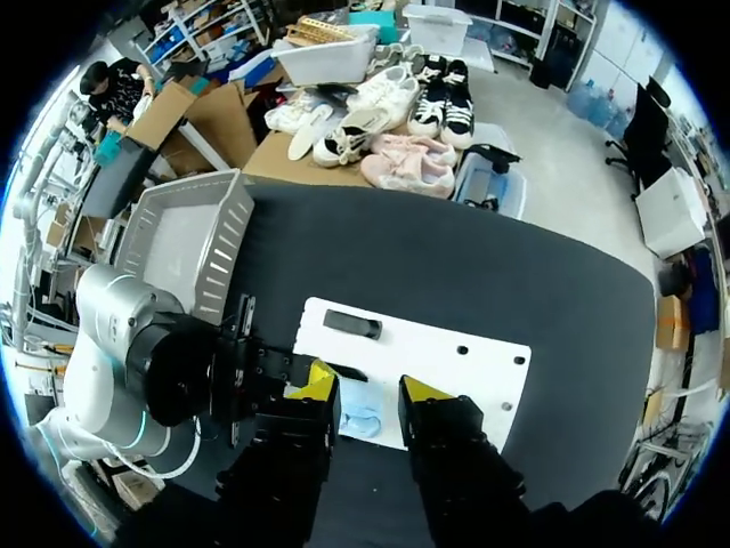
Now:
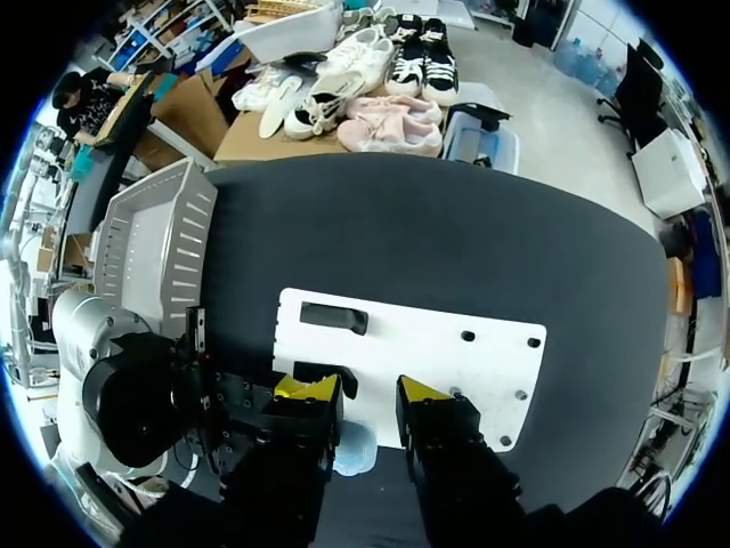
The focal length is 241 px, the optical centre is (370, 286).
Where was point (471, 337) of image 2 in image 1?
[465, 351]
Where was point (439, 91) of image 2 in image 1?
[456, 135]
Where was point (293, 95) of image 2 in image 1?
[324, 123]
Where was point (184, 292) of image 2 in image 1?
[214, 289]
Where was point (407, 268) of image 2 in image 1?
[416, 290]
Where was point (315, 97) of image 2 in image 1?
[344, 129]
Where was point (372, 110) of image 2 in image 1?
[394, 147]
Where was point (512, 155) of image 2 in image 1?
[519, 197]
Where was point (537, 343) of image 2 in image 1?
[522, 361]
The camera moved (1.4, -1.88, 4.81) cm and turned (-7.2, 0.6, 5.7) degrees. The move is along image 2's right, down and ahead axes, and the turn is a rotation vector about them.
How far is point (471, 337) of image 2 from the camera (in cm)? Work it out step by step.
Match in image 1: (465, 351)
Lens distortion: too large to triangulate
Depth ≈ 21.7 cm
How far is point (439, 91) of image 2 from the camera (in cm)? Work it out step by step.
Match in image 1: (456, 135)
Lens distortion: too large to triangulate
Depth ≈ 45.9 cm
